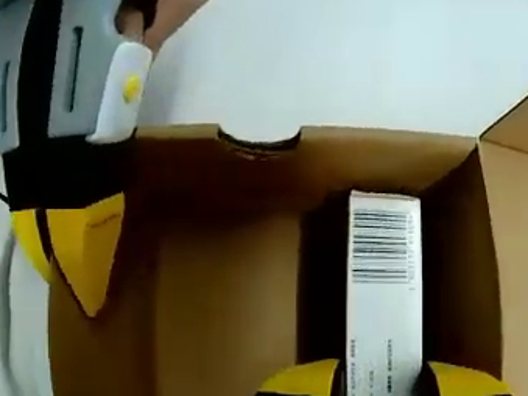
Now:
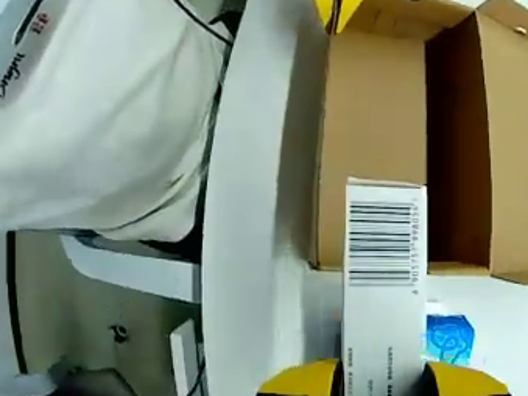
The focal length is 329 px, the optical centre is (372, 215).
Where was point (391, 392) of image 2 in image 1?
moved
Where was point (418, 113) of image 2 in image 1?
out of view
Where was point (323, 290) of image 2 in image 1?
out of view
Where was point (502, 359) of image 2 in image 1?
out of view
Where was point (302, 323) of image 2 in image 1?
out of view
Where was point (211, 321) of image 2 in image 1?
out of view
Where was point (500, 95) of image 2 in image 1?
out of view
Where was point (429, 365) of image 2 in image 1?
on the gripper
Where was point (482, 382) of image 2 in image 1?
on the gripper
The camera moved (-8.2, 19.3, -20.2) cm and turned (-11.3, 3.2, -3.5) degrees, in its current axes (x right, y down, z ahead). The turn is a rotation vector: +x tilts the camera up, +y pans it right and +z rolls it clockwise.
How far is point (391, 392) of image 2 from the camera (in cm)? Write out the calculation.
Same point in image 1: it moved, so can't triangulate
Depth ≈ 10.2 cm
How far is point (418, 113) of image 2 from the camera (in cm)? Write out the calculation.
Same point in image 1: out of view, so can't triangulate
Depth ≈ 37.6 cm
